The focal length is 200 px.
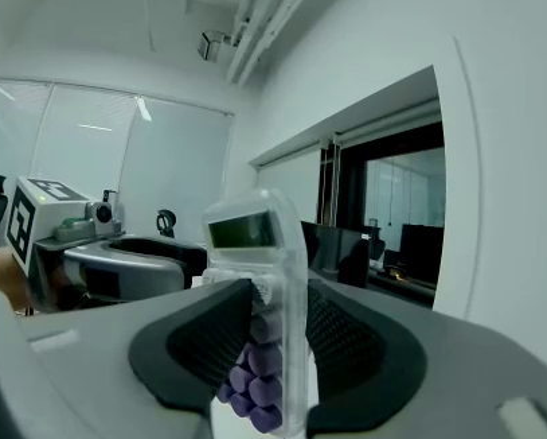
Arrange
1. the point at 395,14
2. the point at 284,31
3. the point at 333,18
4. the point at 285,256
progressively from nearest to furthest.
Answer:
the point at 285,256, the point at 395,14, the point at 333,18, the point at 284,31

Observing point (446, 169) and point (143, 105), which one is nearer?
point (446, 169)

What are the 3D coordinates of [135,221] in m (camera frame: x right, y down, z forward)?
(-1.521, 0.062, 2.022)

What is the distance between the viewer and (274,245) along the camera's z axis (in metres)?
0.106

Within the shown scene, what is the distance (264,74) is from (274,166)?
1.379m

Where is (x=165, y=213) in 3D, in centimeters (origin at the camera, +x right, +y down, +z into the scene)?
(-86.1, -3.1, 153.6)

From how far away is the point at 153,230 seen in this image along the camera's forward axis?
211.7cm

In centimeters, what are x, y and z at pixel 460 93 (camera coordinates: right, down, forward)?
(54.6, -34.3, 38.3)

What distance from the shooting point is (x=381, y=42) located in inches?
24.49

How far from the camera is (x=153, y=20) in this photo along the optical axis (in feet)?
5.382

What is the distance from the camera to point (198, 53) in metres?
1.966

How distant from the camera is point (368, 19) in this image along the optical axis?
660 millimetres

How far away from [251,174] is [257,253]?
2.414m

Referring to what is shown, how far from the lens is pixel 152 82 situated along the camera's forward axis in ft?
6.116

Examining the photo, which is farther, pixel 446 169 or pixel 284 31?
pixel 284 31

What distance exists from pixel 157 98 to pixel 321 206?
2.202 meters

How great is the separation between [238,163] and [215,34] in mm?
1597

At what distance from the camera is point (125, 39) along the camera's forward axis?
1.600 m

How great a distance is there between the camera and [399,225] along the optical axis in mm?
856

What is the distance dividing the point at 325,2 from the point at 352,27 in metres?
0.631

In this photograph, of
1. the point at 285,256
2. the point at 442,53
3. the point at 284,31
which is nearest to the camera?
the point at 285,256

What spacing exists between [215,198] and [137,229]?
3.114 feet
